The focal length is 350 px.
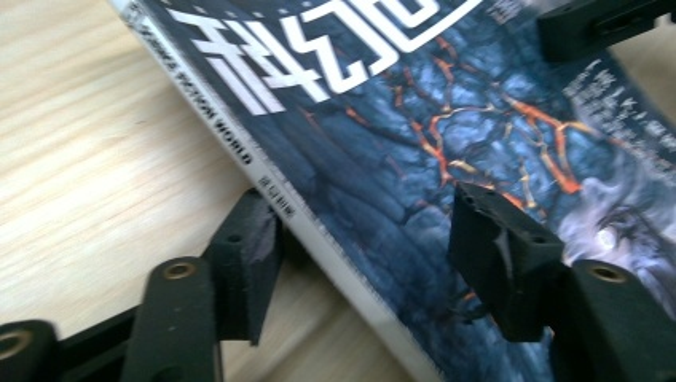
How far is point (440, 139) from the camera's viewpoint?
130 mm

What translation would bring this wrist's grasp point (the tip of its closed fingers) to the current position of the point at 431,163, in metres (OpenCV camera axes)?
(0.024, -0.018, 0.011)

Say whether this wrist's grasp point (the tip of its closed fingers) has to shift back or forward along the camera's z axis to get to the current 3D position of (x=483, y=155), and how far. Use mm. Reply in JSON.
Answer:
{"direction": "forward", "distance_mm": 18}

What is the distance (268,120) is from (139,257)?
0.055m

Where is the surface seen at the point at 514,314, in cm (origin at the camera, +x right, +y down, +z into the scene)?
(3.6, 2.5, 7.0)

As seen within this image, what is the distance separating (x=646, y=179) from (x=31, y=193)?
22.9 centimetres

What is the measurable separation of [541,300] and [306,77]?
9.9 cm

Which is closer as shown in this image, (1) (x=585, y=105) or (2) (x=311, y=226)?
(2) (x=311, y=226)

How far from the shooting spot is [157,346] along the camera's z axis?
0.049 metres

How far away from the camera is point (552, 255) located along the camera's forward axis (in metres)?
0.067

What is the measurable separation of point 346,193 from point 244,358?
54 mm

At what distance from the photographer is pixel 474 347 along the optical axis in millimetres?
87

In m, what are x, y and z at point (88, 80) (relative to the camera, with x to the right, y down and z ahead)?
(-0.085, -0.038, 0.117)

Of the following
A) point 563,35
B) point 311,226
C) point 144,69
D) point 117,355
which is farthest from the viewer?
point 563,35

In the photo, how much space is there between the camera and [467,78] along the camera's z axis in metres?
0.147

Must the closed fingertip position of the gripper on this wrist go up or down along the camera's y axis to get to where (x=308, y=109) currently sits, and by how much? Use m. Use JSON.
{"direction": "up", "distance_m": 0.031}

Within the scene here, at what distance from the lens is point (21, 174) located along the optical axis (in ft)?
0.329

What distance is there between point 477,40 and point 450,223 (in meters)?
0.101

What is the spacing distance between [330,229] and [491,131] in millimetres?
91

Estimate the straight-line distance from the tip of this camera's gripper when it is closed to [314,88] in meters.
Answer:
0.049

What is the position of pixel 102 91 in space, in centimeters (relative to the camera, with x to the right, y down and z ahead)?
(-8.0, -3.4, 11.7)

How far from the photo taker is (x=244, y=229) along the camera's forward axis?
0.233 feet

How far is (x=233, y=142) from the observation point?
7.8 cm

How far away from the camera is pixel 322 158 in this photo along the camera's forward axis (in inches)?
3.66

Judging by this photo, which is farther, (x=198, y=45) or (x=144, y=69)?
(x=144, y=69)

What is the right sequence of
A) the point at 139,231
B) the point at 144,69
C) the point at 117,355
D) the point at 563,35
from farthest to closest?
the point at 563,35, the point at 144,69, the point at 139,231, the point at 117,355
